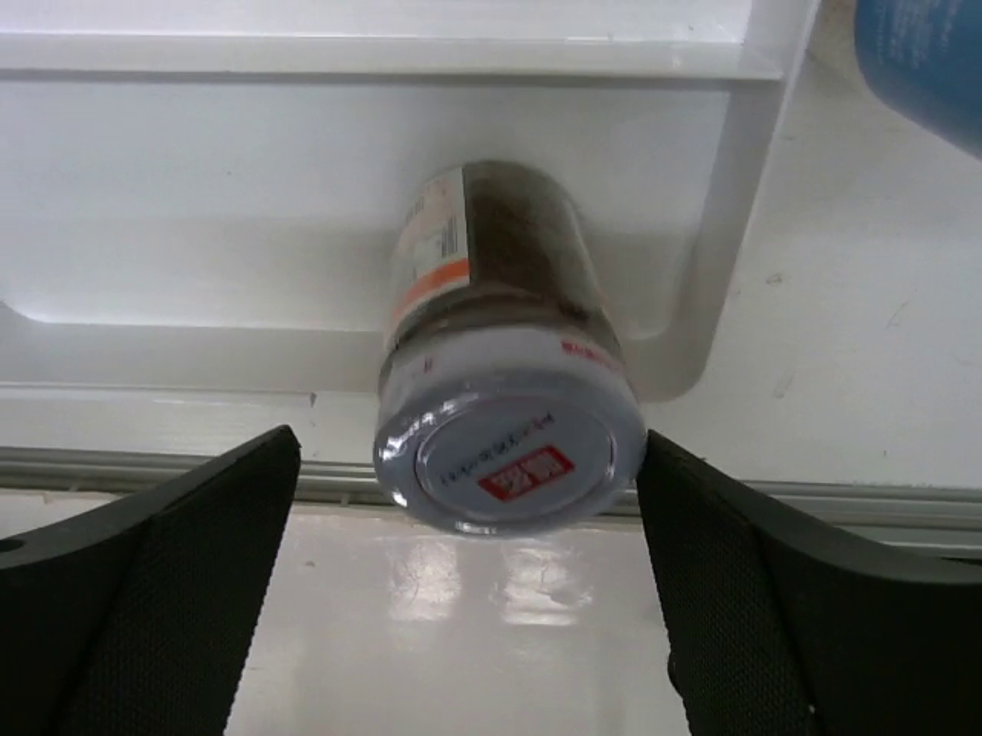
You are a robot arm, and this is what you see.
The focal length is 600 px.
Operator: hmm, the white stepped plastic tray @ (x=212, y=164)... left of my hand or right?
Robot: Looks like left.
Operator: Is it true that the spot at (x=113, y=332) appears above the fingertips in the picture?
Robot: Yes.
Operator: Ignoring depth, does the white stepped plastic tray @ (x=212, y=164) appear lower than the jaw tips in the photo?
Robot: No.
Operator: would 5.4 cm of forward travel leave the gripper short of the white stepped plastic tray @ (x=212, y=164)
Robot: Yes
